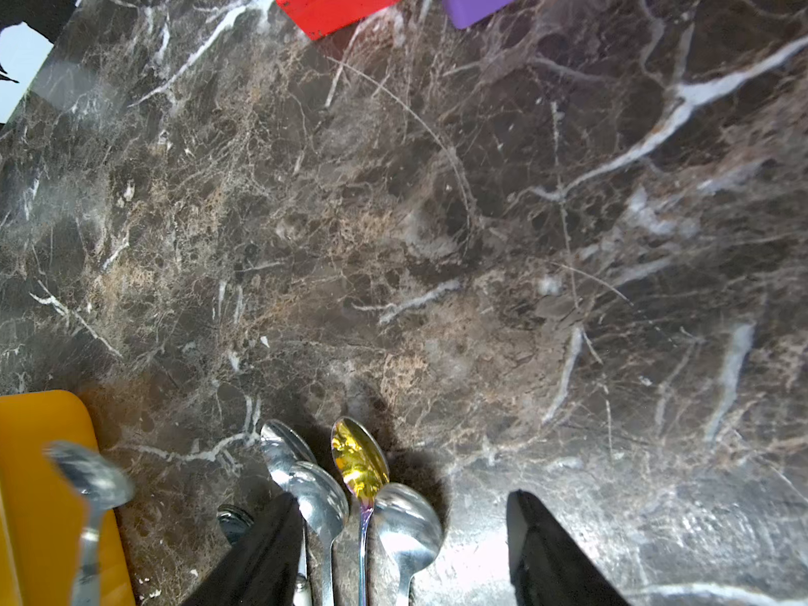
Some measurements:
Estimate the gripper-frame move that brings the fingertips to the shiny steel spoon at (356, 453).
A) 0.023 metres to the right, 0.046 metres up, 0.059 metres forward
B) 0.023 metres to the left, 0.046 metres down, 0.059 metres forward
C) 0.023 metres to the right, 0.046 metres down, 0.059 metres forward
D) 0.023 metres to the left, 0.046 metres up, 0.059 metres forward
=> B)
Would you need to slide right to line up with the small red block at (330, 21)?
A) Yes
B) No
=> B)
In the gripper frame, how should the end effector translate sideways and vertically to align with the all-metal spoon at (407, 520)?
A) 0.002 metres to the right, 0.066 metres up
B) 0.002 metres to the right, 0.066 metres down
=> B)
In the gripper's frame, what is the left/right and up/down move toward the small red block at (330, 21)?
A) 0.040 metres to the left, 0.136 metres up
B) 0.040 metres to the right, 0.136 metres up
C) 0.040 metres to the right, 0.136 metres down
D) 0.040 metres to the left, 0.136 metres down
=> A)
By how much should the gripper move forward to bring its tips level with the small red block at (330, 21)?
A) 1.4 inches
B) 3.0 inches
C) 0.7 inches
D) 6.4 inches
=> D)
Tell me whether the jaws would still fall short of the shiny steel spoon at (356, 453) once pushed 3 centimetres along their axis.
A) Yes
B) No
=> A)
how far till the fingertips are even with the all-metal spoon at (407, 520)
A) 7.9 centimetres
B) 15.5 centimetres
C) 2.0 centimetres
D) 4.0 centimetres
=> D)
